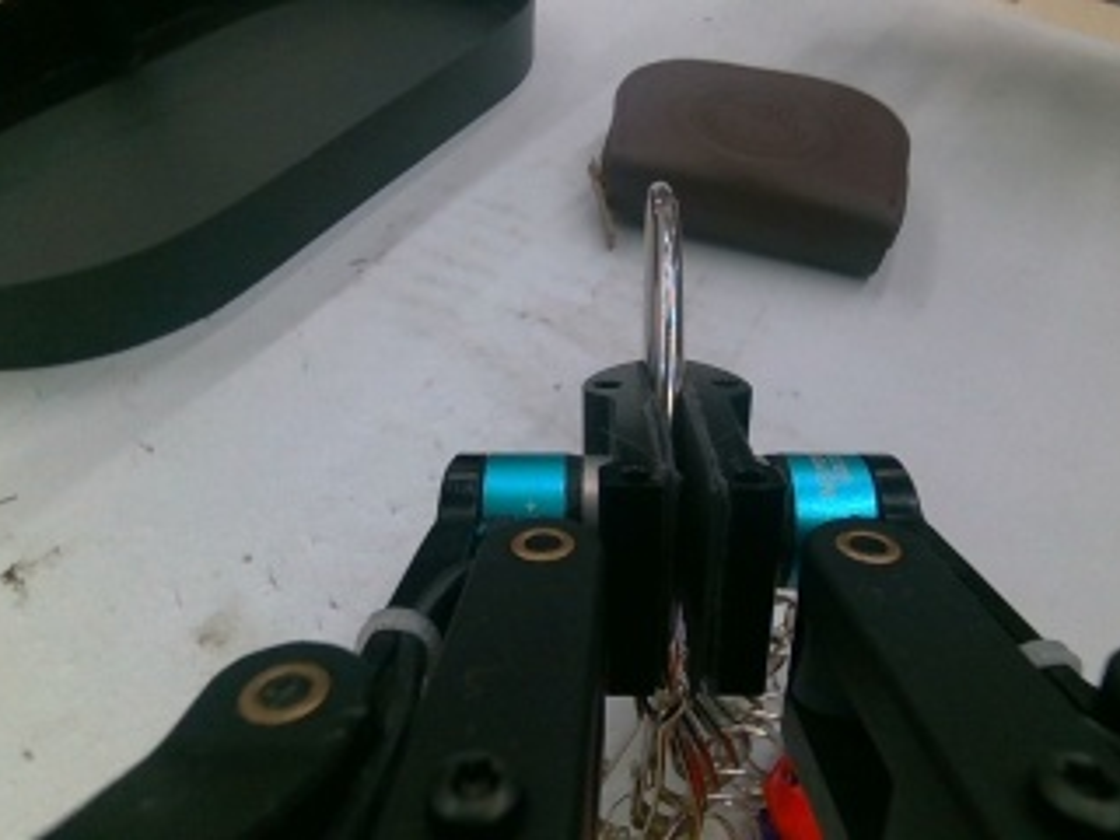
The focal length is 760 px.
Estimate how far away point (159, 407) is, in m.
0.208
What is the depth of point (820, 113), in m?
0.277
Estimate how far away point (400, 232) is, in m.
0.261
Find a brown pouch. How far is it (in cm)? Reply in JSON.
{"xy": [778, 152], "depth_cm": 25.6}
